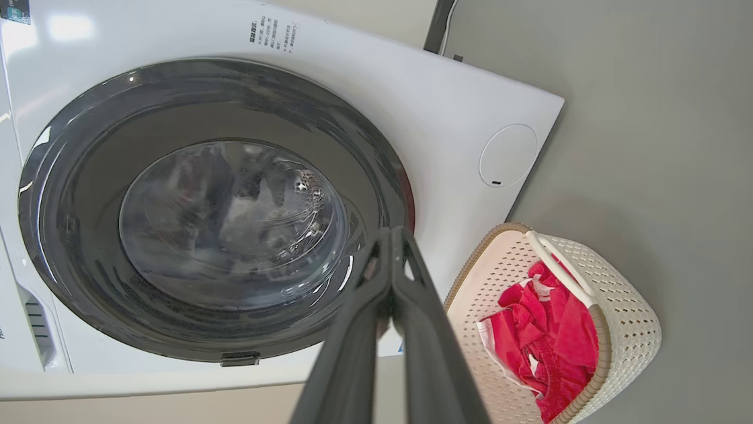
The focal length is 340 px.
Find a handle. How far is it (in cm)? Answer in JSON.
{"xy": [580, 290], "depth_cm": 34.1}
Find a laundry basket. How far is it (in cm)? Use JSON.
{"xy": [511, 246], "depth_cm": 49.6}
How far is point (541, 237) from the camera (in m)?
0.412
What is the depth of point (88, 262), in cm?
40.3
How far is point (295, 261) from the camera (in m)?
0.548
